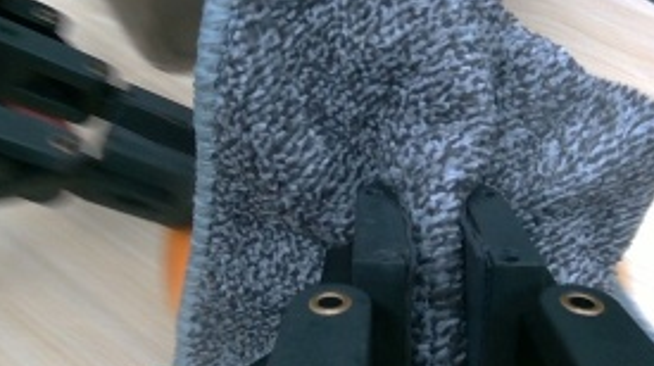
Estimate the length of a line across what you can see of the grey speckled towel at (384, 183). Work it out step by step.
Physical span ~ 10.0 cm
Edge pixels: (199, 171), (649, 201)
Span in pixels = sqrt((649 - 199)**2 + (201 - 171)**2) = 451 px
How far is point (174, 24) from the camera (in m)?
0.260
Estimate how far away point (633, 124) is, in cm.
11.2
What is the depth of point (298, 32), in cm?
9.5
